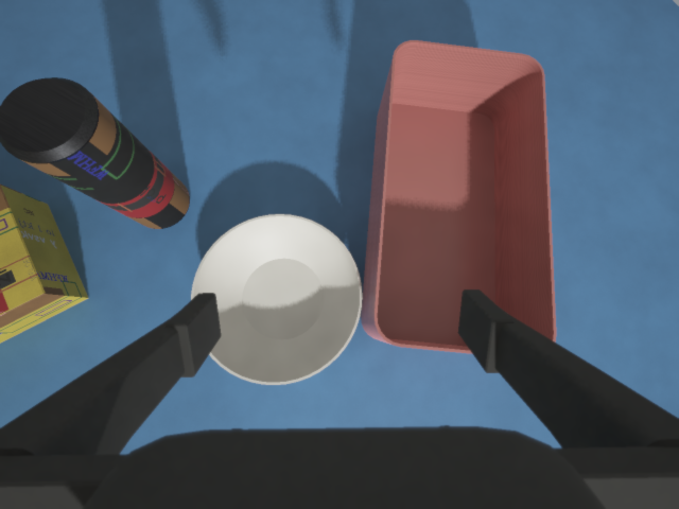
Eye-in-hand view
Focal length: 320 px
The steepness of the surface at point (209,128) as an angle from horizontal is 0°.
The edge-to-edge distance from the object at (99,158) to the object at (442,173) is 6.7 in.
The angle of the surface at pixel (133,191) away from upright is 0°.
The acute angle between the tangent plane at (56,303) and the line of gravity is 0°.
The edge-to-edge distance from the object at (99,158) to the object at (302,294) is 2.1 in.
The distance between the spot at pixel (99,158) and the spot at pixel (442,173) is 11.1 in.
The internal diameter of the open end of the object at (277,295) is 5.2 in.
